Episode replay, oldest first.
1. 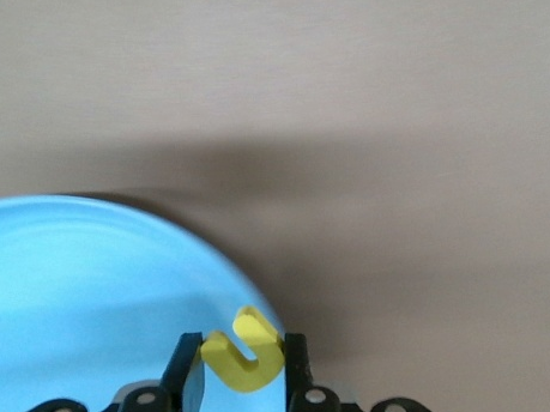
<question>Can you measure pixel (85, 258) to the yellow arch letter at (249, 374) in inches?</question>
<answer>Approx. 3.7 inches.</answer>
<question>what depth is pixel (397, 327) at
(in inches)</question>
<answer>Approx. 9.1 inches.</answer>
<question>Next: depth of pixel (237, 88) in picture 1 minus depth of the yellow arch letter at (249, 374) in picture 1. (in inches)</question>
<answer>Approx. 1.8 inches.</answer>
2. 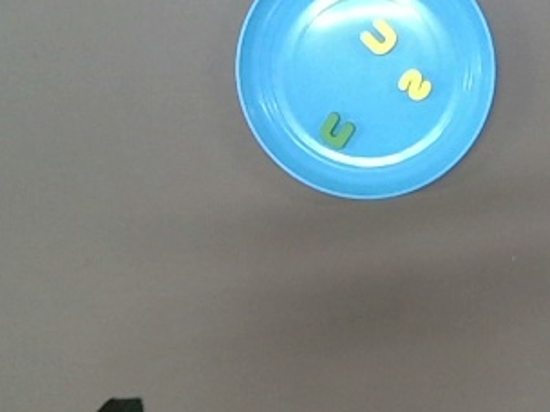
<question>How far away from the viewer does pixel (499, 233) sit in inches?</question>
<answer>Approx. 22.0 inches.</answer>
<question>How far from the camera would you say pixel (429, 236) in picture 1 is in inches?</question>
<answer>Approx. 8.8 inches.</answer>
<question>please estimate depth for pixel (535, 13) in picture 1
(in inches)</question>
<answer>Approx. 8.1 inches.</answer>
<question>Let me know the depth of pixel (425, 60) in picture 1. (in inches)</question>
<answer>Approx. 8.1 inches.</answer>
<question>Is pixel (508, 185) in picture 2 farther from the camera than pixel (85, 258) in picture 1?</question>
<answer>Yep.</answer>
